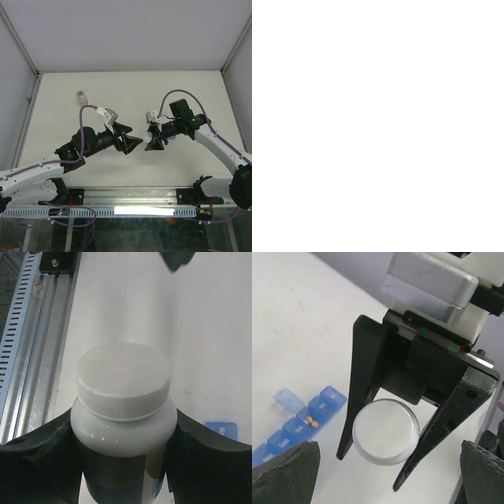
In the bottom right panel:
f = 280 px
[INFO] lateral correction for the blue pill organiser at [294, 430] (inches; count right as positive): -5.2
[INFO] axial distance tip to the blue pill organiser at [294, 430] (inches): 5.8
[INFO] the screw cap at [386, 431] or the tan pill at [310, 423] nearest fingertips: screw cap
